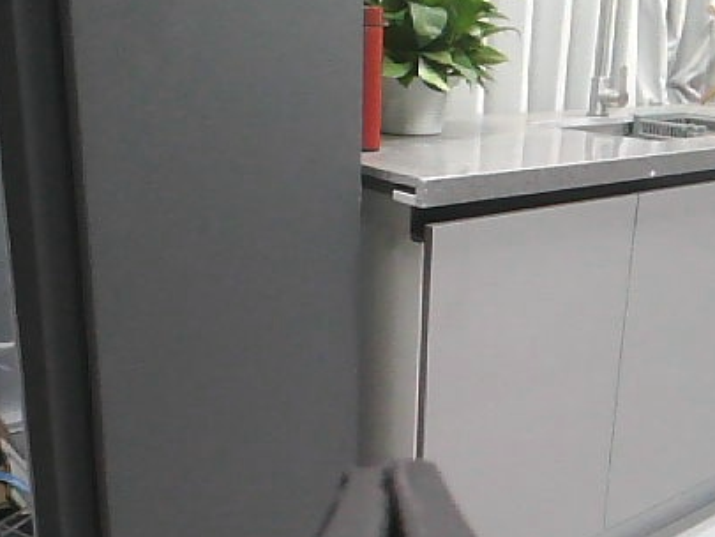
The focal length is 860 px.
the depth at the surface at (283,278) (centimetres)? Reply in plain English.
The surface at (283,278) appears at a camera distance of 88.8 centimetres.
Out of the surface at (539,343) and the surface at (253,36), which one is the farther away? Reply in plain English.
Of the surface at (539,343) and the surface at (253,36), the more distant from the viewpoint is the surface at (539,343).
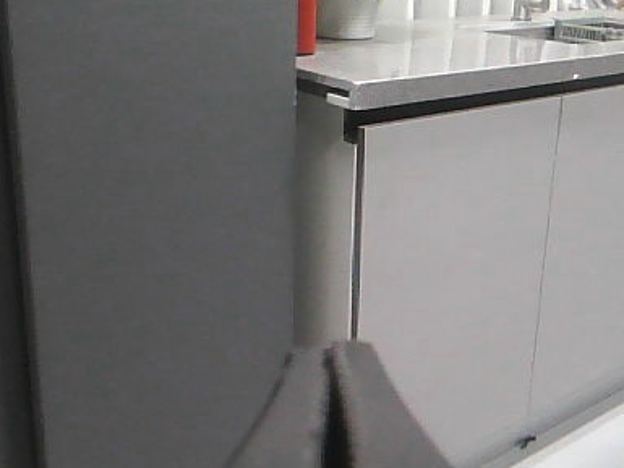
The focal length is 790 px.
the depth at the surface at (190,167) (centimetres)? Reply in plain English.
The surface at (190,167) appears at a camera distance of 83.5 centimetres.
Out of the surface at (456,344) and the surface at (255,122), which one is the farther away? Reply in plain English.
Of the surface at (456,344) and the surface at (255,122), the more distant from the viewpoint is the surface at (456,344).
